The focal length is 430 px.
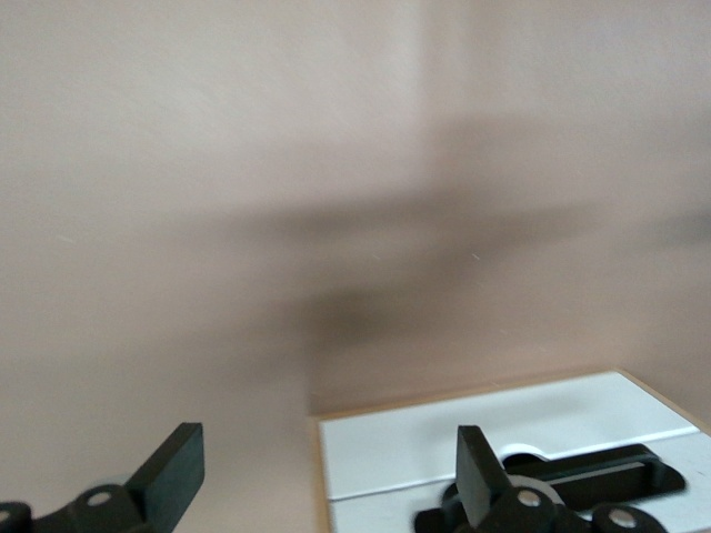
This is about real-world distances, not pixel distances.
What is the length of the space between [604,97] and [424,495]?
377 mm

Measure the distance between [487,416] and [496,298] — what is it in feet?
0.382

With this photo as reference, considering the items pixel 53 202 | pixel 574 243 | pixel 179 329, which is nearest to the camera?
pixel 53 202

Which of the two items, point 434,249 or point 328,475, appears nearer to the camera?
point 328,475

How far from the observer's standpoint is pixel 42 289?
352 mm

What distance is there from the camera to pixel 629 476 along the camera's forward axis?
301 millimetres

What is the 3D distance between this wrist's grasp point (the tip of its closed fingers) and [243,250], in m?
0.242

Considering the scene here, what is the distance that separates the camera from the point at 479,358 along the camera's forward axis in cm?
45.0

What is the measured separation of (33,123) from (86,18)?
86 mm

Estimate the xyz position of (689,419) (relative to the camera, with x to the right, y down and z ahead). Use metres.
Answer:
(0.294, 0.132, 0.380)

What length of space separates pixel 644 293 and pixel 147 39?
0.523 meters

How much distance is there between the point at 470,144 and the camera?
1.246ft

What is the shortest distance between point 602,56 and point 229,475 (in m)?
0.530

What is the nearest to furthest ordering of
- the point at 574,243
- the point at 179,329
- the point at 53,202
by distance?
the point at 53,202, the point at 179,329, the point at 574,243

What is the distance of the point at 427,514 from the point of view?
0.308m

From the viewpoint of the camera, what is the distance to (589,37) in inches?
14.51

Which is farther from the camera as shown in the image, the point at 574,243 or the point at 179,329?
the point at 574,243

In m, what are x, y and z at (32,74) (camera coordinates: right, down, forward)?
(-0.235, -0.142, 0.308)

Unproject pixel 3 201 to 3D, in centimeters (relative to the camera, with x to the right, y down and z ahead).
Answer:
(-27.3, -5.4, 32.9)

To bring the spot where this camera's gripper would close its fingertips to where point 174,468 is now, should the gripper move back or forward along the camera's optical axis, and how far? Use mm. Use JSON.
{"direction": "back", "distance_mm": 36}

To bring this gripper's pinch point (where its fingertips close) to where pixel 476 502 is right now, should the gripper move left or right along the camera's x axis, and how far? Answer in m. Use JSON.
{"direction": "right", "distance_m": 0.044}

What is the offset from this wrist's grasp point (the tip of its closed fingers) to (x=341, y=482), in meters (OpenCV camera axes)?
(-0.004, 0.112, 0.190)

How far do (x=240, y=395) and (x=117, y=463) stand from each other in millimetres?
134

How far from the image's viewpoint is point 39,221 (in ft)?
1.107

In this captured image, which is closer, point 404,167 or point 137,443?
point 404,167

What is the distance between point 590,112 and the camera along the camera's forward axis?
15.30 inches

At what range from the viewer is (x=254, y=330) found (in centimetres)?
39.7
